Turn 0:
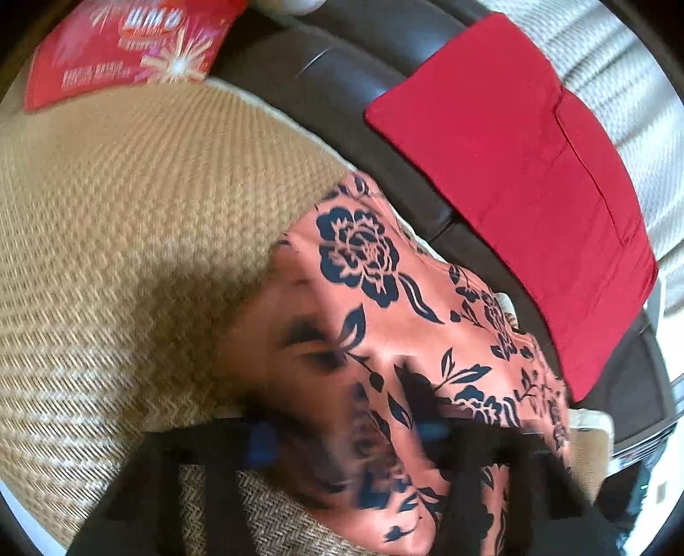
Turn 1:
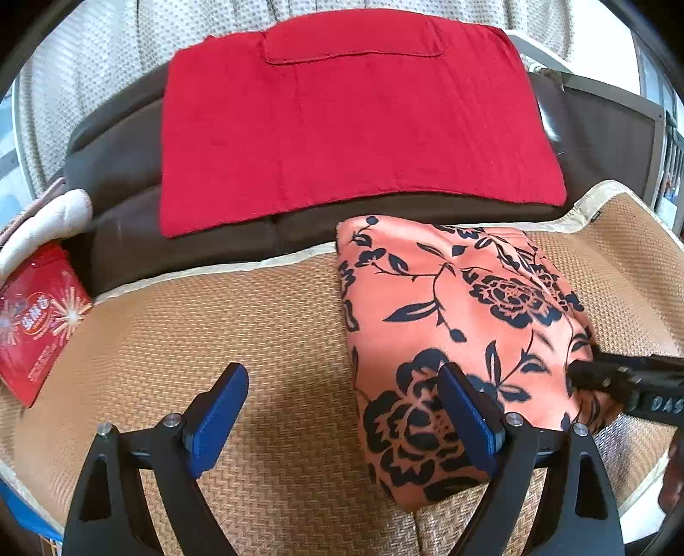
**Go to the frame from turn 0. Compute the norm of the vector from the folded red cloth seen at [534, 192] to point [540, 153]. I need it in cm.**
about 8.7 cm

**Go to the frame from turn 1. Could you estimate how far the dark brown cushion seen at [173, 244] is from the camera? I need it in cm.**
about 42.9 cm

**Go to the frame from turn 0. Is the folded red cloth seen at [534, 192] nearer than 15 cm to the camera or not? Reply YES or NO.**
NO

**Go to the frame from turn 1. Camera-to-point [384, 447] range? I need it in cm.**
about 12.2 cm

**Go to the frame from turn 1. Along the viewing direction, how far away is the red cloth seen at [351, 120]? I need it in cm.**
about 39.8 cm

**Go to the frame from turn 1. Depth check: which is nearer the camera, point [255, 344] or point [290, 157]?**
point [255, 344]

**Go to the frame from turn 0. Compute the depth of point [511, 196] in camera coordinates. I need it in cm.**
about 37.4 cm

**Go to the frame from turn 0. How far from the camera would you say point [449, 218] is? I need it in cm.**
about 40.6 cm

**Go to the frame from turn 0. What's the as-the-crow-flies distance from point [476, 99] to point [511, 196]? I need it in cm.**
about 18.7 cm

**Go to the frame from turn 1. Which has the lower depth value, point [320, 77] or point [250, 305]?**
point [250, 305]

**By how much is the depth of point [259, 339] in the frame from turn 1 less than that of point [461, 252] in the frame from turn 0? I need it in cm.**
16.3 cm

